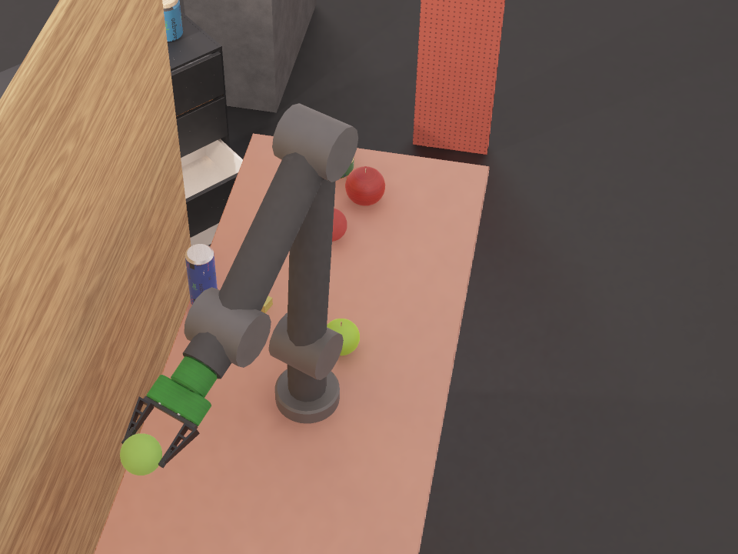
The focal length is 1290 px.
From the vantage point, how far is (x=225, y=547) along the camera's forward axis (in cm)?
211.5

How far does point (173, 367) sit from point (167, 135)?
641 mm

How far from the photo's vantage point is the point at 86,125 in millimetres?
2283

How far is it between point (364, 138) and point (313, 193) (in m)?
2.324

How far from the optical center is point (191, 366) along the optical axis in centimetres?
186.9

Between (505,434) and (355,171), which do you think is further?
(505,434)

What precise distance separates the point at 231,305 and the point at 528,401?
5.736 feet

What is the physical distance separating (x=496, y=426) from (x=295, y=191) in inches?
66.49

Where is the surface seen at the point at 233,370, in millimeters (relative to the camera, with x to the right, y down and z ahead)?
(-248, 171, 2366)

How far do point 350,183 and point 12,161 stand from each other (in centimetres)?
81.7

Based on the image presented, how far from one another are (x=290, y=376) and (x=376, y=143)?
2.043 meters

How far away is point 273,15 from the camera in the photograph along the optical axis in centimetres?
401.1

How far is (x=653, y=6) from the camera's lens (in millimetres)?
4734

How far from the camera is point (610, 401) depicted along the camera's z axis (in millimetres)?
3497

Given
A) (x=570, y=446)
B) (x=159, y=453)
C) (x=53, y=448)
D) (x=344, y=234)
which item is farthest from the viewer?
(x=570, y=446)

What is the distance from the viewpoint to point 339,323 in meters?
2.364

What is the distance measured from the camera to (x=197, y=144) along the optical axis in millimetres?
3478

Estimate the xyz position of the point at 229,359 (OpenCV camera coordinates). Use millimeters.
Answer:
(-204, 121, 1893)

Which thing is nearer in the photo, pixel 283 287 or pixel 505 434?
pixel 283 287

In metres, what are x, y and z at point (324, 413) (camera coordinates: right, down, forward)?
(-0.078, 0.240, 2.278)

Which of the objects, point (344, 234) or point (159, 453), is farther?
point (344, 234)

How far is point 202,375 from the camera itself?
1.869 metres

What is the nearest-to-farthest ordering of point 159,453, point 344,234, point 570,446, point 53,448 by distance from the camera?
point 159,453 → point 53,448 → point 344,234 → point 570,446
